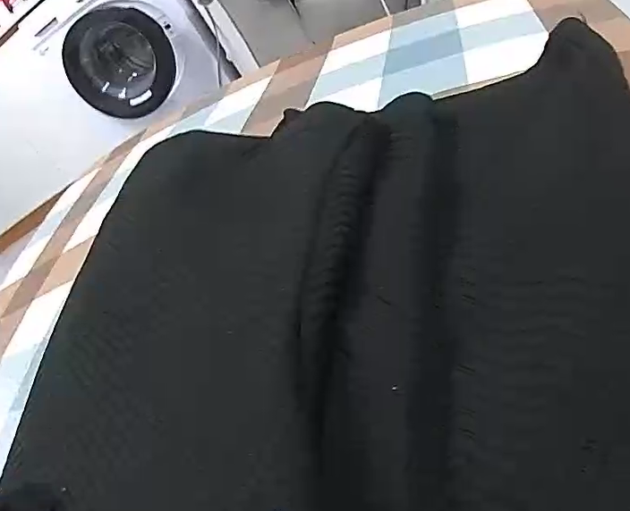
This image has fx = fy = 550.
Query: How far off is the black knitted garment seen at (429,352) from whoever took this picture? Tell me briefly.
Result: Roughly 169 mm from the viewpoint.
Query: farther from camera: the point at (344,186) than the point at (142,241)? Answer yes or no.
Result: No
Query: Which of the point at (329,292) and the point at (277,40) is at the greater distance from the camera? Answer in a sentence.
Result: The point at (277,40), it's more distant.
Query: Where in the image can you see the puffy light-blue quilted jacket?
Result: I can't find the puffy light-blue quilted jacket in this picture.
